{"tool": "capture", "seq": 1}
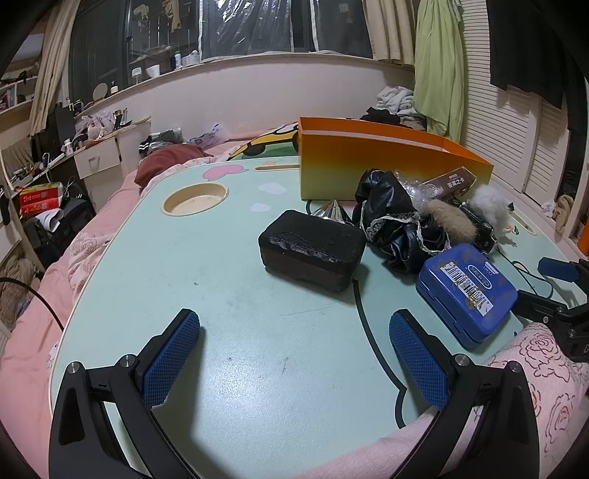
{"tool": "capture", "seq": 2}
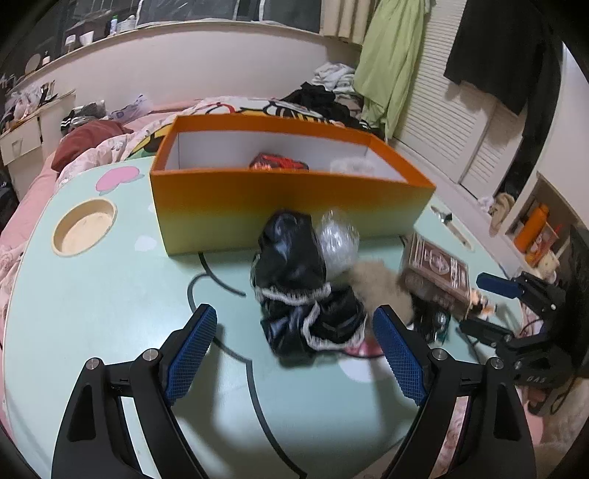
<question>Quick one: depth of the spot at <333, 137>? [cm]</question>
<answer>24.1 centimetres</answer>
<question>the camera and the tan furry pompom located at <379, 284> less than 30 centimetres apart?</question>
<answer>yes</answer>
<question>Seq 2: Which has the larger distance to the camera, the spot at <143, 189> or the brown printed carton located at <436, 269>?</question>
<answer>the spot at <143, 189></answer>
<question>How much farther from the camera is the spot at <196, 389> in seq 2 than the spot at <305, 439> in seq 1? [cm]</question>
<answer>3.1 centimetres</answer>
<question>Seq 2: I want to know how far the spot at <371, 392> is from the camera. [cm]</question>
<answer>11.5 centimetres</answer>
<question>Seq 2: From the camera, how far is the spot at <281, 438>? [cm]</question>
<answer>8.9 centimetres</answer>
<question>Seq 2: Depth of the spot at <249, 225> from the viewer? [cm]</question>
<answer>15.1 centimetres</answer>
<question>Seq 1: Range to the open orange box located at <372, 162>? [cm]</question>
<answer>17.9 centimetres</answer>
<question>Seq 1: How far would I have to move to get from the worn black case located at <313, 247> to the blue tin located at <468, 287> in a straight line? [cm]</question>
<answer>9.3 centimetres</answer>
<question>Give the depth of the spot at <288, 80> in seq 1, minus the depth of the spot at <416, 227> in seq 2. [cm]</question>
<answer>86.3 centimetres</answer>
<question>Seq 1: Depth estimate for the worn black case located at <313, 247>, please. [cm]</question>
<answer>12.6 centimetres</answer>
